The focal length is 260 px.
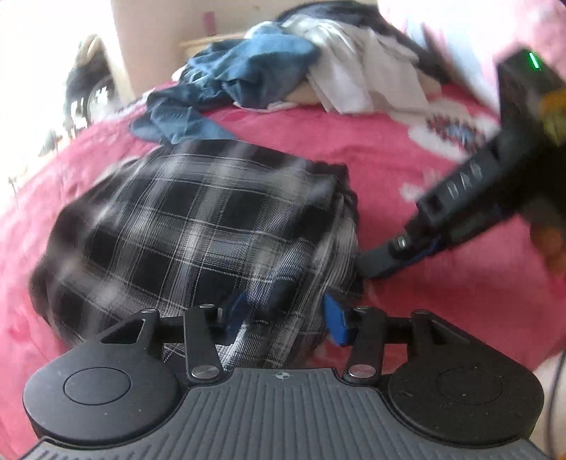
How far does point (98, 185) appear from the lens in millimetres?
231

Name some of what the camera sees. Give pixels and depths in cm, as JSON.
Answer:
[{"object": "folded black-and-white plaid garment", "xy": [198, 226], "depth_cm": 19.5}, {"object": "pink blanket", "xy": [407, 170], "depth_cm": 28.1}]

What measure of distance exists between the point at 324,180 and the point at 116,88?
197.5 cm

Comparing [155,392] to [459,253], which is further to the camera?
[459,253]

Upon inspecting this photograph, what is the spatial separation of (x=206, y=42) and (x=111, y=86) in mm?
873

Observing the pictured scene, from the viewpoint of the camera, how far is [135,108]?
552 mm

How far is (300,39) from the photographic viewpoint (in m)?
0.375

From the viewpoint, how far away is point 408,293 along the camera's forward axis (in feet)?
0.592

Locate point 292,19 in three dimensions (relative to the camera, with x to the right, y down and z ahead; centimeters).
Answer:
(2.0, -49.7, 46.9)

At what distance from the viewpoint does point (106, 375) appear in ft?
0.166

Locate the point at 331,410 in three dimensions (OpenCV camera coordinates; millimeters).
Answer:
(11, 40, 49)

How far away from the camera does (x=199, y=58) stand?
0.520 metres

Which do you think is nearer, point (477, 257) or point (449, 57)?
point (477, 257)

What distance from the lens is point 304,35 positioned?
0.403 m

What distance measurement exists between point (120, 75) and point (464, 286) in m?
1.937

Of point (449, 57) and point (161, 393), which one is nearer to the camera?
point (161, 393)

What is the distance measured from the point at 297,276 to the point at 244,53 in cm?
50.4

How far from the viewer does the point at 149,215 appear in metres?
0.204
